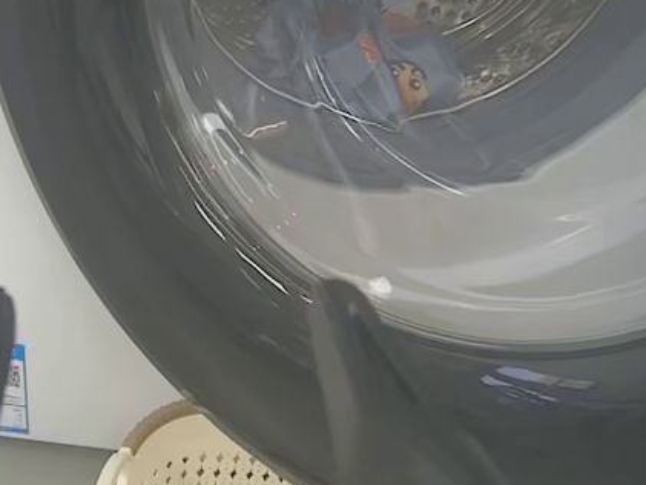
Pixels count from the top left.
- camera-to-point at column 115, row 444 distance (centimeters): 59.7
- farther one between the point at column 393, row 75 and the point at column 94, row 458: point at column 94, row 458
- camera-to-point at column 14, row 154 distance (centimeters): 42.8
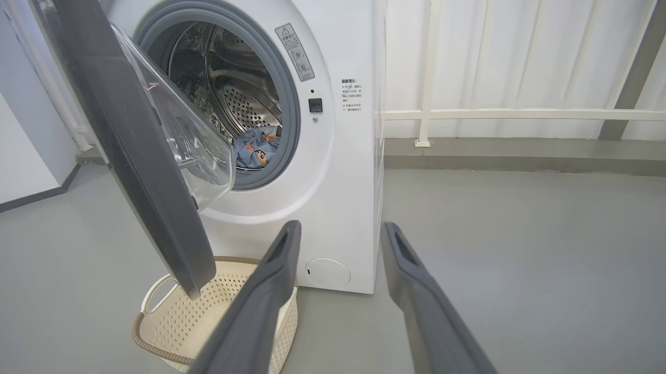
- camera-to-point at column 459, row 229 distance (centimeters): 79.6
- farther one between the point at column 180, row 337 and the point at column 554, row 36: point at column 554, row 36
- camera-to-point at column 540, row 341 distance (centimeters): 47.6
